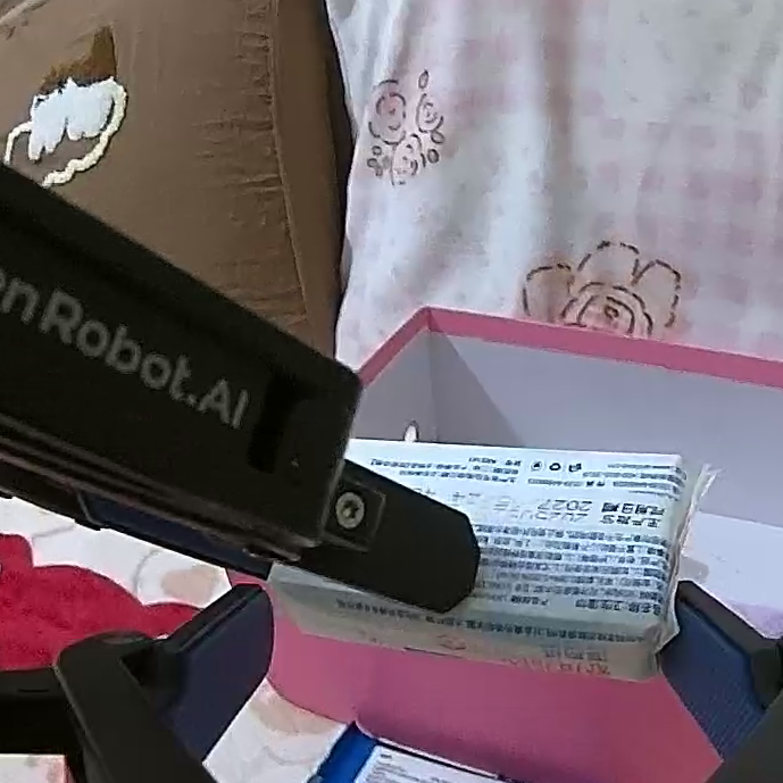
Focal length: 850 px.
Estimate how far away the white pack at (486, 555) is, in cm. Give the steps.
Real span ≈ 3.6 cm
Endpoints: (475, 660), (499, 447)
Span in the image = √((499 − 475)² + (660 − 447)²) = 214 px
Depth = focal length × real span ÷ span in the image = 850 × 3.6 ÷ 214 = 14.3 cm
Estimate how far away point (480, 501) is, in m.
0.140
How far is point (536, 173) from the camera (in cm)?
47.5
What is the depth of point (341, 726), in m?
0.374
